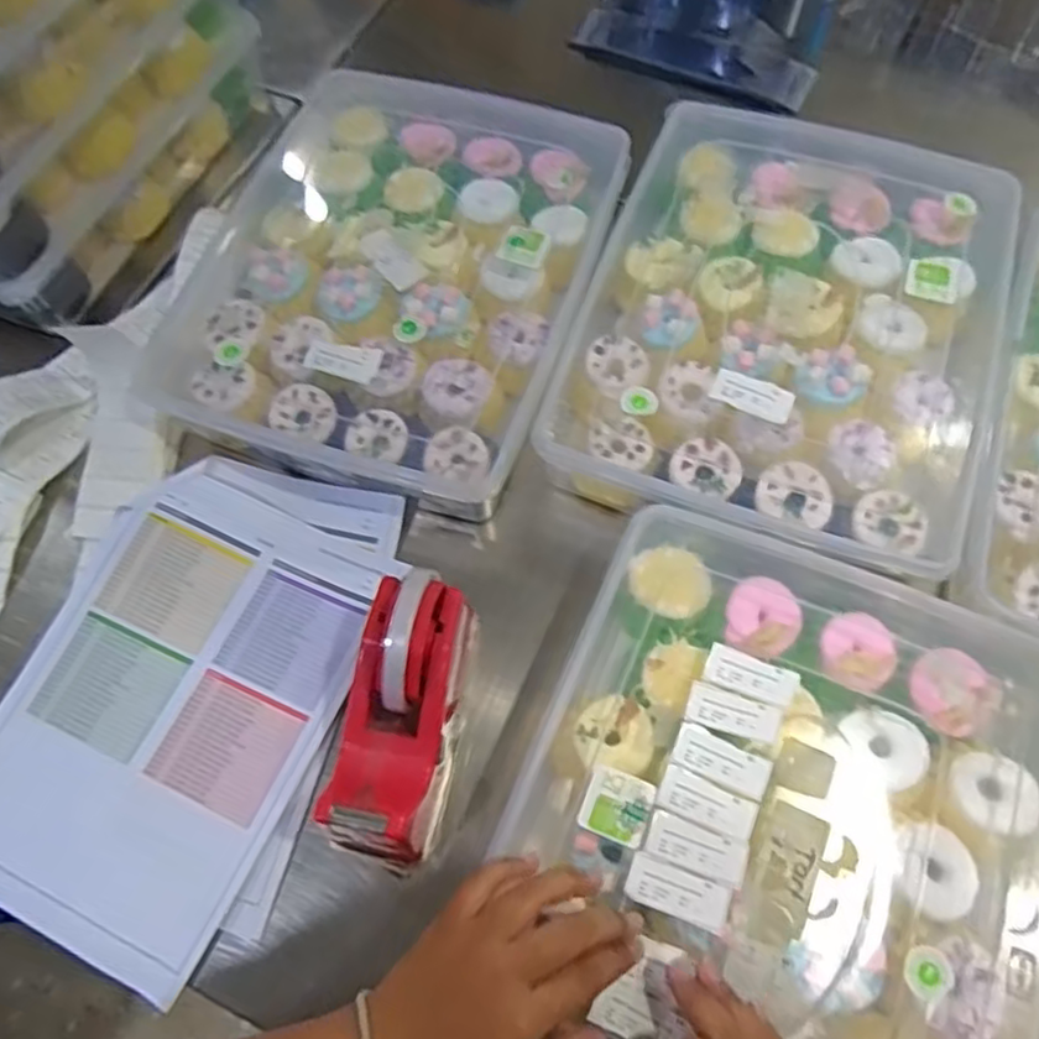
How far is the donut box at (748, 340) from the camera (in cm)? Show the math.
Edge pixels: (585, 294), (991, 392)
Physical size ≈ 31.7 cm
Size in the image = √((991 − 585)² + (392 − 294)²) = 418 px
Focal length ≈ 790 px
Distance = focal length × physical size ÷ size in the image = 790 × 31.7 ÷ 418 = 59.9 cm
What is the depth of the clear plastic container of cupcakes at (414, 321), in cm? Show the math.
Edge pixels: (457, 88), (304, 472)
Physical size ≈ 33.8 cm
Size in the image = √((457 − 304)² + (472 − 88)²) = 413 px
Distance = focal length × physical size ÷ size in the image = 790 × 33.8 ÷ 413 = 64.7 cm
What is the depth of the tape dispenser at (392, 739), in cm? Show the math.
Edge pixels: (435, 573), (357, 852)
Physical size ≈ 17.4 cm
Size in the image = √((435 − 357)² + (852 − 573)²) = 290 px
Distance = focal length × physical size ÷ size in the image = 790 × 17.4 ÷ 290 = 47.4 cm
